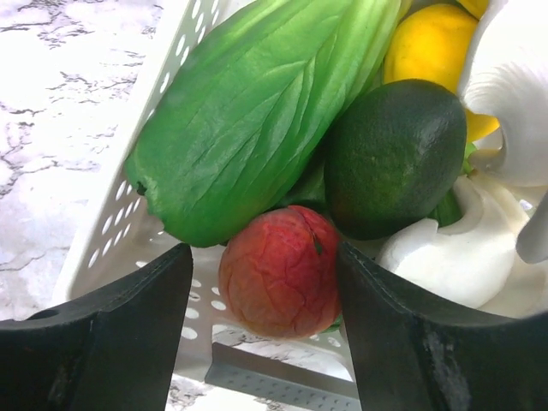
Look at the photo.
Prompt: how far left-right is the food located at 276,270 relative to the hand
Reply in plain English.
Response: Measured sideways from the fingers, the position of the food located at 276,270 is 0.6 cm right.

